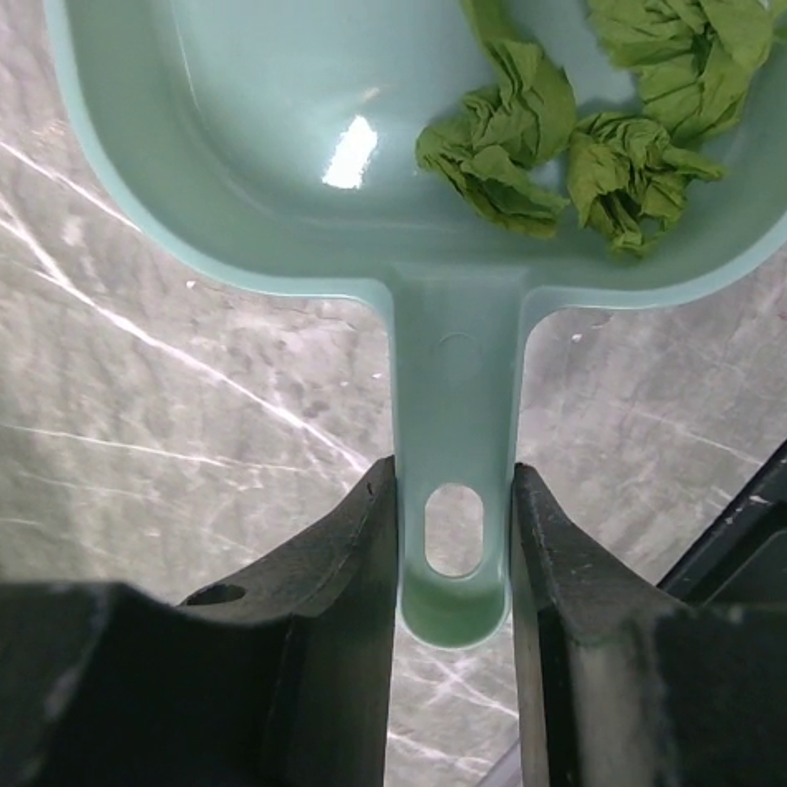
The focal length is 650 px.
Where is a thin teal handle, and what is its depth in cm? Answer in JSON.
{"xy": [460, 334], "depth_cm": 12.7}
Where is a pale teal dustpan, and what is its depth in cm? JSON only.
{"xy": [250, 128], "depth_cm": 14.2}
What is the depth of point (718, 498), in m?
0.226
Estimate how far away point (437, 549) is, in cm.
24.2
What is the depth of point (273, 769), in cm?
6.1
